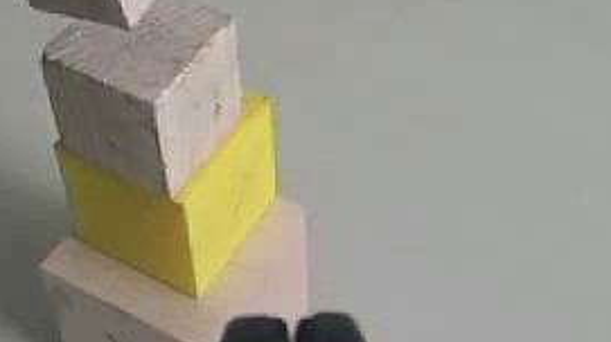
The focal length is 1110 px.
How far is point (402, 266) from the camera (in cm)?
54.4
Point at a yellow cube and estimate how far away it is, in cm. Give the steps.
Location: (179, 239)
Opposite edges: (78, 233), (276, 182)
Span in the image = √((276 - 78)² + (233 - 182)²) = 204 px
Actual span ≈ 8.3 cm
Distance = focal length · actual span / span in the image = 1110 · 8.3 / 204 = 45.2 cm
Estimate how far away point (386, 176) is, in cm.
58.6
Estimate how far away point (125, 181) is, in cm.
40.5
